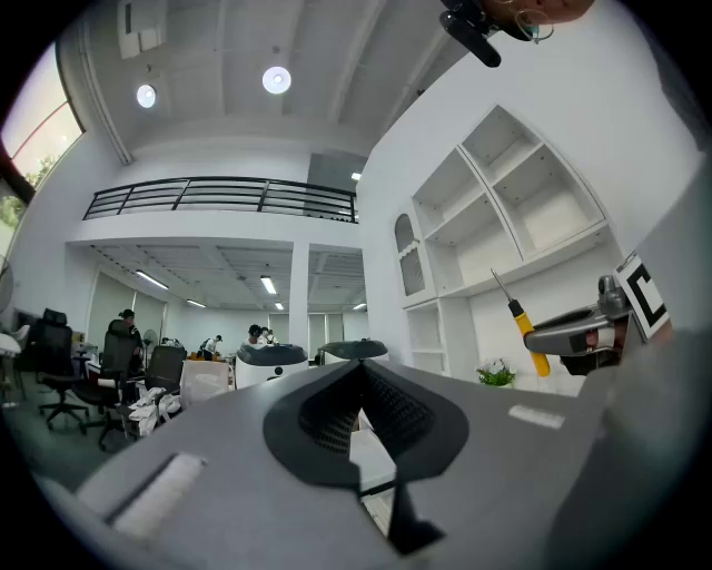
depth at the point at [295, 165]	109.7 in
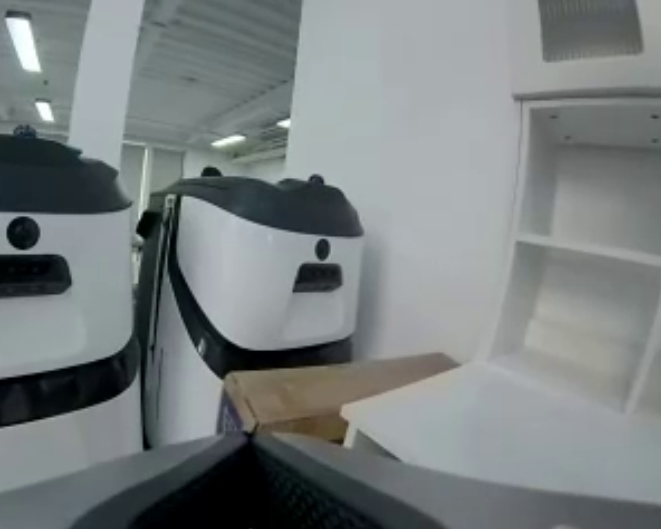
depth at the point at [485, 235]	34.3 in
